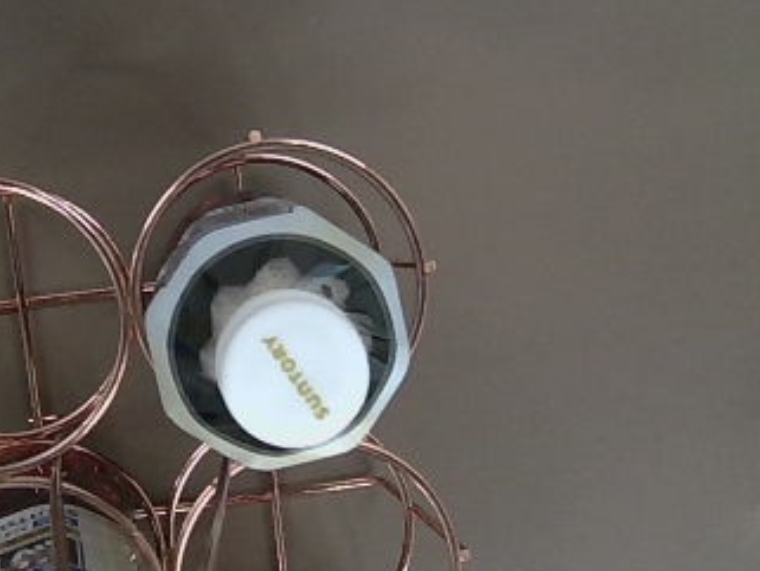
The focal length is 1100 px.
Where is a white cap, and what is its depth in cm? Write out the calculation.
Position in the image: (292, 356)
Endpoints: (292, 290), (292, 448)
Apparent span = 448 - 290 = 158 px
Actual span ≈ 3.6 cm
Depth = focal length * actual span / apparent span = 1100 * 3.6 / 158 = 25.1 cm
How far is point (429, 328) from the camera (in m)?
0.439
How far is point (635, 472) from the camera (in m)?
0.447
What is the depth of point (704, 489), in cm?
44.9
